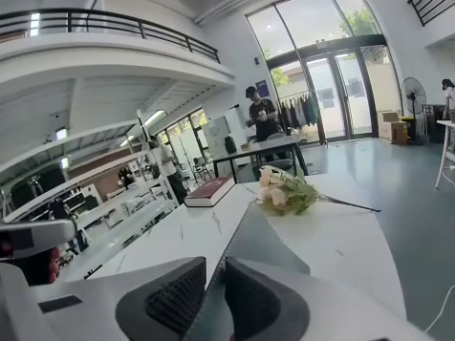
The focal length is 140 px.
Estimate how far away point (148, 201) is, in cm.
254.7
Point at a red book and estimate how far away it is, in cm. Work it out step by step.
Position in the image: (213, 190)
Endpoints: (191, 207), (232, 177)
Size in the image = sqrt((232 - 191)^2 + (207 - 177)^2) = 51 px
Real size: about 23.7 cm
Depth = focal length * real size / size in the image = 140 * 23.7 / 51 = 65.1 cm
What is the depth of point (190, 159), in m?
5.806
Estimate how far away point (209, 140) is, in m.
4.809
